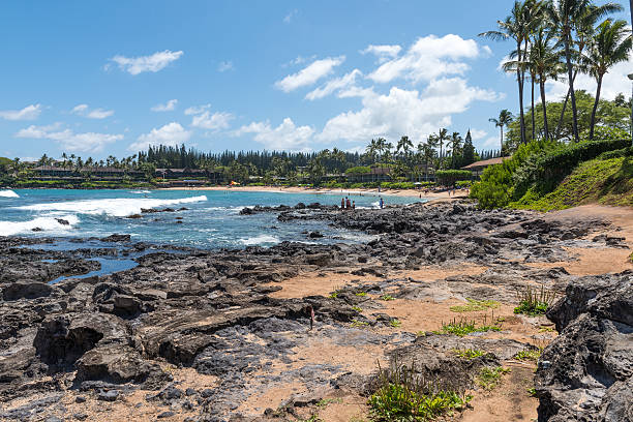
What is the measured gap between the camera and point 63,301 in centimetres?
1090

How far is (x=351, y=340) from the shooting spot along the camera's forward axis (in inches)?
318

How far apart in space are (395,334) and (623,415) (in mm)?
5300

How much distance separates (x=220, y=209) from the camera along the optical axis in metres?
57.6

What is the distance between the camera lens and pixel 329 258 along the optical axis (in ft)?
59.6

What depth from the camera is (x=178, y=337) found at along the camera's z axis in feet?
26.0

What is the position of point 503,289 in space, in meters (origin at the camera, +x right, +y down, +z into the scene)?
(5.40, 2.26, 11.22)

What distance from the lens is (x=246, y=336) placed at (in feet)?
27.9

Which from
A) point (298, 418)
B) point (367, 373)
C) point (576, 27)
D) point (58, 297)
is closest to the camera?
point (298, 418)

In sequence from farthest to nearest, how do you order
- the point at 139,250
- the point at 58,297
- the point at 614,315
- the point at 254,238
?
the point at 254,238, the point at 139,250, the point at 58,297, the point at 614,315

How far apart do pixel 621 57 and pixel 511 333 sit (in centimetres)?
4063

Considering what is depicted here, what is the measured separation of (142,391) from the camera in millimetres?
6340

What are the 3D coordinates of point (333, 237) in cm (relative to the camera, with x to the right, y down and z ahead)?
(124, 191, 2809)

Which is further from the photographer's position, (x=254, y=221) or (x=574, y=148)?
(x=254, y=221)

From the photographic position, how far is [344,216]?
41781 mm

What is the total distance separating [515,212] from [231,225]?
24498 mm

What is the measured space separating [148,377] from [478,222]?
82.0ft

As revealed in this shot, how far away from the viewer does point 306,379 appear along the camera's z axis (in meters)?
6.46

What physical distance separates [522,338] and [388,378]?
3188 millimetres

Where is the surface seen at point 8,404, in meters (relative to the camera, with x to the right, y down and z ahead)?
(-4.80, 3.02, 6.05)

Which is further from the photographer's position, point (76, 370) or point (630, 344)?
point (76, 370)

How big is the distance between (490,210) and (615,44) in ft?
66.6

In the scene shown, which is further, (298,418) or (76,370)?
(76,370)
